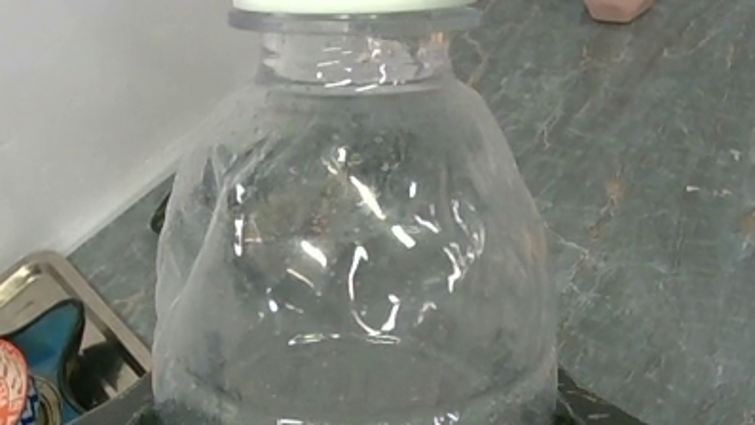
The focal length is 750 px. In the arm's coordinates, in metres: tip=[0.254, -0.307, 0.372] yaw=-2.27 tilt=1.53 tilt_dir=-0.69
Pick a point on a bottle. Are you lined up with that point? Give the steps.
Bottle: pixel (353, 338)
Spot straight below the gripper: (363, 353)
Error right in the picture ≈ 0.014 m
Error up in the picture ≈ -0.032 m (measured parallel to the ground, though from here the point appears above the landing spot)
Picture right, in the arm's axes = (cos(yaw), sin(yaw)) = (cos(-2.27), sin(-2.27)) = (-0.644, -0.765)
Picture up, in the arm's axes = (-sin(yaw), cos(yaw)) = (0.765, -0.644)
Move = error right · picture right + error up · picture up = 0.014 · (-0.644, -0.765) + (-0.032) · (0.765, -0.644) = (-0.033, 0.010) m
Target = tip + move = (0.254, -0.307) + (-0.033, 0.010) = (0.221, -0.297) m
Length of the move = √((-0.033)² + 0.010²) = 0.034 m
Lined up (within 0.02 m)? 0.034 ≥ 0.02, so no
